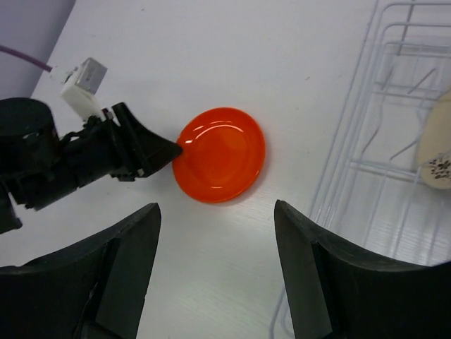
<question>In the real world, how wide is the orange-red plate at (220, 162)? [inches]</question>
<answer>5.9 in</answer>
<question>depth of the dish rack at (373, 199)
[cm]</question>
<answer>34.0 cm</answer>
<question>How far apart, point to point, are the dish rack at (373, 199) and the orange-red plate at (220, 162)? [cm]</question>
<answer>21.4 cm</answer>
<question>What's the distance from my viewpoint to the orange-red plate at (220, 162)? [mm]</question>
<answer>425 mm</answer>
